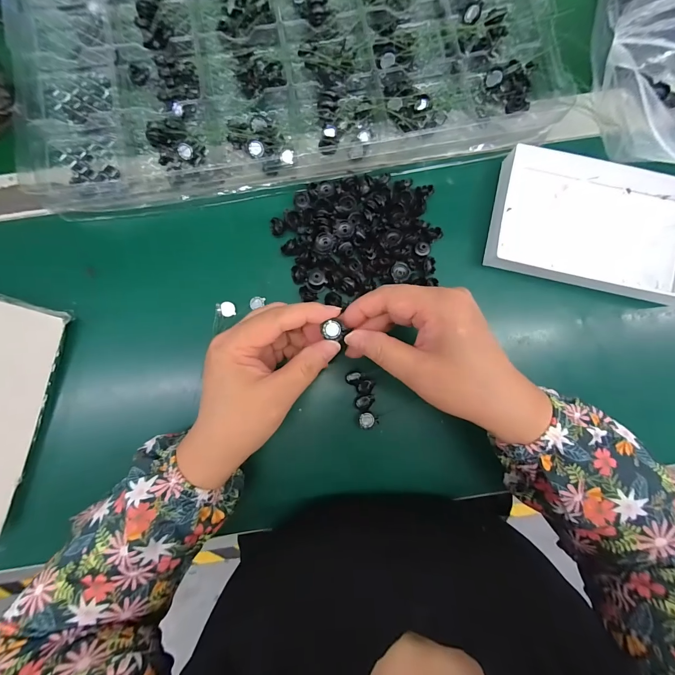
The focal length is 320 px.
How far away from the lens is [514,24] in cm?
28.3

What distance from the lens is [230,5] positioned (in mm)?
284

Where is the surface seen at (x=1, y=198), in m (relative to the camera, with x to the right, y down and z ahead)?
(-0.307, -0.127, 0.297)

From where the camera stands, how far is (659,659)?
17.3 cm

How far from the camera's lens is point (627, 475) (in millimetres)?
204

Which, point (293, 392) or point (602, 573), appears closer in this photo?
point (293, 392)

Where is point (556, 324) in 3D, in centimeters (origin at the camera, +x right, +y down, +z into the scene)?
(19.8, -1.1, 28.9)

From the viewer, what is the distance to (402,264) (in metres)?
0.283

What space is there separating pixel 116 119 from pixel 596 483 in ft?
1.492

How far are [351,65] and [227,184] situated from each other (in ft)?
0.488

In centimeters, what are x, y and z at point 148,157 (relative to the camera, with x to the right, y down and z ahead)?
(-15.9, -15.3, 27.5)

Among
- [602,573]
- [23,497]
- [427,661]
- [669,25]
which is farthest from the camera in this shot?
[23,497]

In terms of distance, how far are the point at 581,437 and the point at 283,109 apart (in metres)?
0.331

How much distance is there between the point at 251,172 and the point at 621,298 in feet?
1.156

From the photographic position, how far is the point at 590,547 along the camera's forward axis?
0.743 feet

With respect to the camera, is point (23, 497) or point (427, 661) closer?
point (427, 661)

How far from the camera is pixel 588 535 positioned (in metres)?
0.223

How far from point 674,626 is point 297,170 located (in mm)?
399

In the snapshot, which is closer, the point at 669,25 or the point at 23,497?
the point at 669,25

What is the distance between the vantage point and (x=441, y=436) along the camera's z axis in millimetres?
288

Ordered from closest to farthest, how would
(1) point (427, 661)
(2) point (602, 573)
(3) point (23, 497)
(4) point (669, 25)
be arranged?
(1) point (427, 661) → (4) point (669, 25) → (2) point (602, 573) → (3) point (23, 497)

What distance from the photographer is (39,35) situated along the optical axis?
0.927 feet

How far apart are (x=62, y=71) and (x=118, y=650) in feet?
1.444
